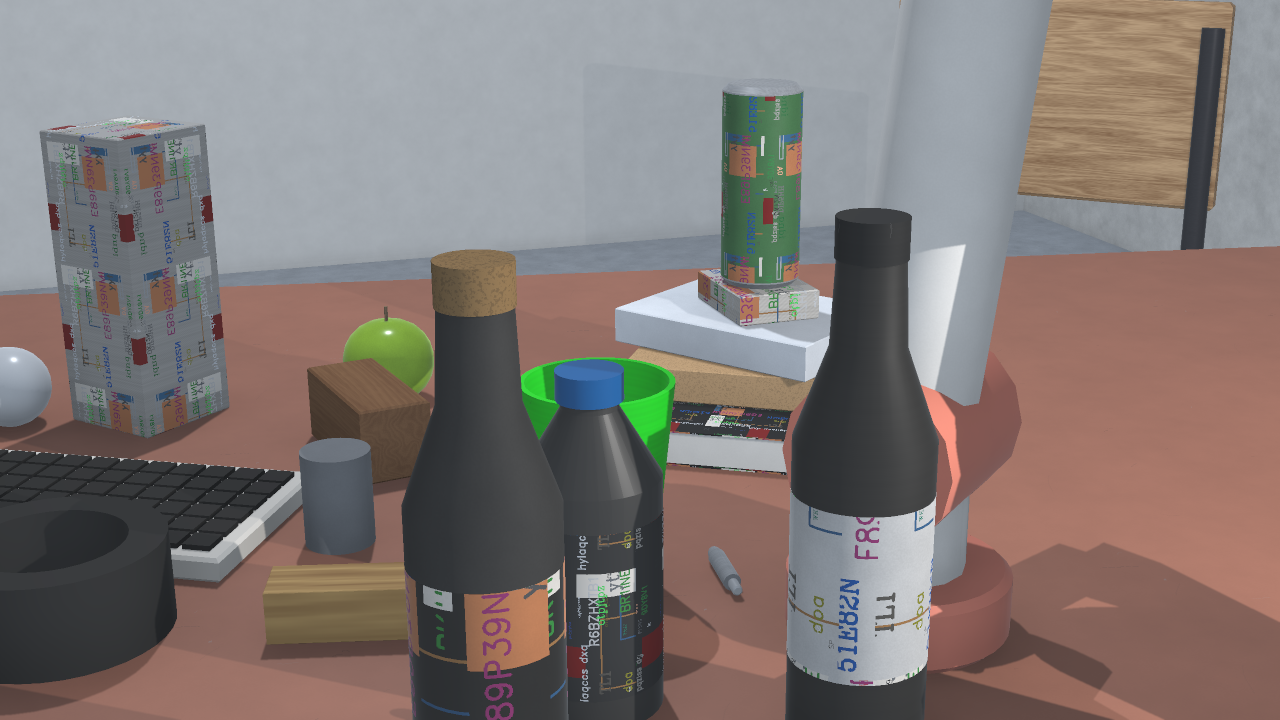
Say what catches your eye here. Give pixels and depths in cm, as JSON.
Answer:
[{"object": "block", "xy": [335, 603], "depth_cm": 78.1}]

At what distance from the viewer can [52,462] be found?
3.213 ft

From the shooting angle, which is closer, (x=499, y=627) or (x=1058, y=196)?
(x=499, y=627)

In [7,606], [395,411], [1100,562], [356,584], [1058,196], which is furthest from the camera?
[1058,196]

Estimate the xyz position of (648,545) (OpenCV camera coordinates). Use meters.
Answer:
(0.004, 0.080, 0.692)

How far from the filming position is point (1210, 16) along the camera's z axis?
6.426 ft

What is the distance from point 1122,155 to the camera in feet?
6.731

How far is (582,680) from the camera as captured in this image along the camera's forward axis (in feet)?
2.289

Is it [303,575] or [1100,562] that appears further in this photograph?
[1100,562]

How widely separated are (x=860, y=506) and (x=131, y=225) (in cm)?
58.4

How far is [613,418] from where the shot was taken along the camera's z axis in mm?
684

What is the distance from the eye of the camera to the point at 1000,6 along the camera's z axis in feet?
2.190

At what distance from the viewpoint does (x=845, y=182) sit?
4624 millimetres

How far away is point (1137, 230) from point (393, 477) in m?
3.640

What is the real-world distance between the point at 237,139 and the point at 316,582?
3.455 meters

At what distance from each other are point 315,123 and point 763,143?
3.242 metres

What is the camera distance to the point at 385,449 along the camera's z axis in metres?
0.982

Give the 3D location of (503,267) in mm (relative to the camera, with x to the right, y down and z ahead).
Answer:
(-48, -32, 560)
